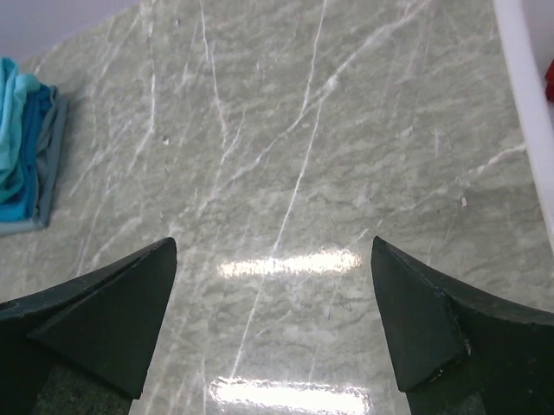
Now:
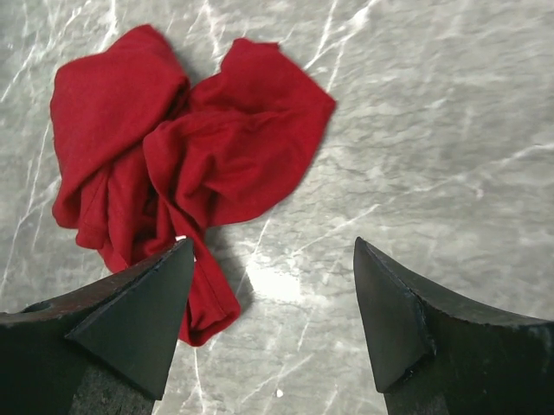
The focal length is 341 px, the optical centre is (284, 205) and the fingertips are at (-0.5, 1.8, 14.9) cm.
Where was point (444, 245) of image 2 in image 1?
[439, 259]
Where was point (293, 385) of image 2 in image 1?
out of view
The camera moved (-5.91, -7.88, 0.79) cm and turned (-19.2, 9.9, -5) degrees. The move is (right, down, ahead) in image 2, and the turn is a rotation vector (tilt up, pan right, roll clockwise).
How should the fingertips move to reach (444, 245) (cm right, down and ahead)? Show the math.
In image 1: (439, 259)
Lens distortion: small
Corrected for the turn = (439, 259) rotated by (19.2, -9.9, 5) degrees = (372, 154)
Disparity in y = 154 − 245 = -91 px
Pixels from centre = 154 − 205 = -51 px
Depth = (focal length × move down − pixels from centre × move ahead) ÷ disparity = (341 × (-7.88) − (-51) × 0.79) ÷ (-91) = (-2687.08 − (-40.29)) ÷ (-91) = -2646.79 ÷ (-91) = 29.1 cm
Right of the camera = (x − centre x) × depth ÷ focal length = (444 − 284) × 29.1 ÷ 341 = 13.7 cm
Down from the camera = (y − centre y) × depth ÷ focal length = (245 − 205) × 29.1 ÷ 341 = 3.4 cm
Offset = (right, down, depth) − fingertips = (13.7, 3.4, 29.1) − (-0.5, 1.8, 14.9) = (14.2, 1.6, 14.2) cm
Between the fingers? no
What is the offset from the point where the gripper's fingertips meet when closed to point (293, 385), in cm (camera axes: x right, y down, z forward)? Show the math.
In image 1: out of view, so can't triangulate
Depth ≈ 32.8 cm
Right of the camera = (x − centre x) × depth ÷ focal length = (293 − 284) × 32.8 ÷ 341 = 0.9 cm
Down from the camera = (y − centre y) × depth ÷ focal length = (385 − 205) × 32.8 ÷ 341 = 17.3 cm
Offset = (right, down, depth) − fingertips = (0.9, 17.3, 32.8) − (-0.5, 1.8, 14.9) = (1.4, 15.5, 17.9) cm
Between the fingers? no
